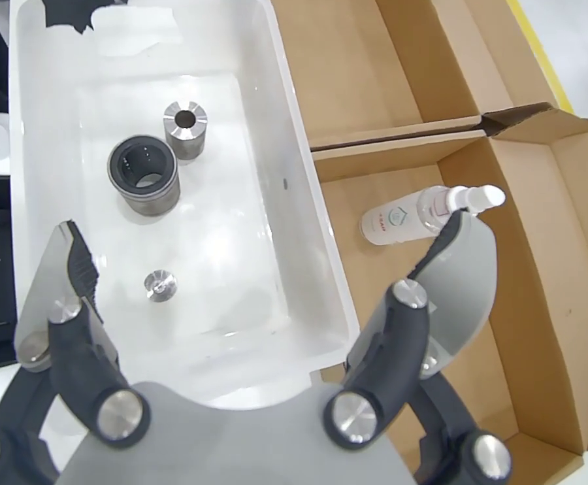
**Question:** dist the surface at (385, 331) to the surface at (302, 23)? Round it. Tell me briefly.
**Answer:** It's about 39cm.

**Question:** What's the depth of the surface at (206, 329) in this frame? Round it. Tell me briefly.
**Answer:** That's 29cm.

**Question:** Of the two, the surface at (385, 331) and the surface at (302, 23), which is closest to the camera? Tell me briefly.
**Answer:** The surface at (385, 331), it seems.

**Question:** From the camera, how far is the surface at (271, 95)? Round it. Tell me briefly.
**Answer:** About 26cm.

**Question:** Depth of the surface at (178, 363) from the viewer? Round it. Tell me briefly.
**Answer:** The surface at (178, 363) sits about 27cm away.

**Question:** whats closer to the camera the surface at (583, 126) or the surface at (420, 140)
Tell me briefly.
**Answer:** That's the surface at (420, 140).

